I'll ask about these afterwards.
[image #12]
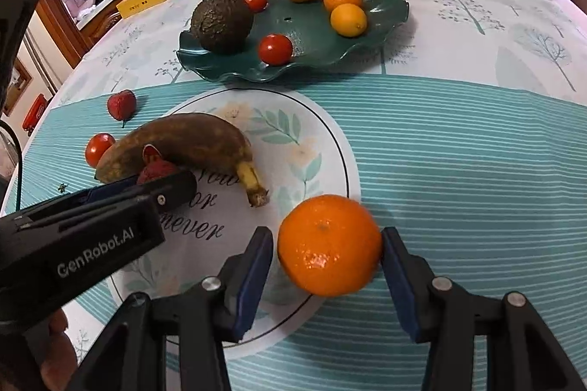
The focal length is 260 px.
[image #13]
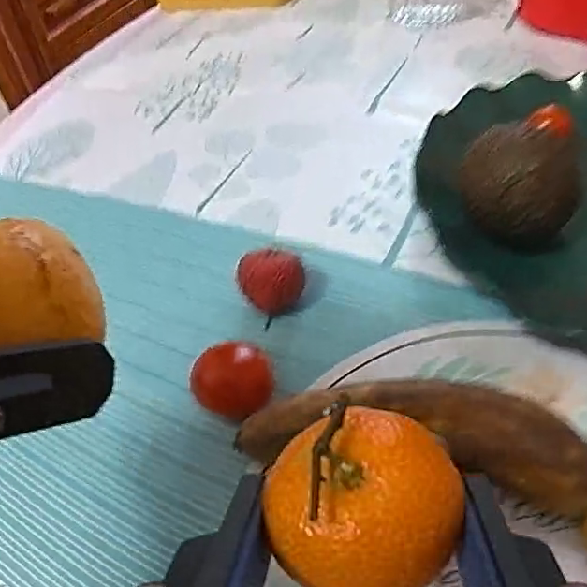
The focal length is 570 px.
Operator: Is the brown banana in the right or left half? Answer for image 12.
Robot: Left.
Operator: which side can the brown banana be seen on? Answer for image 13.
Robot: Right.
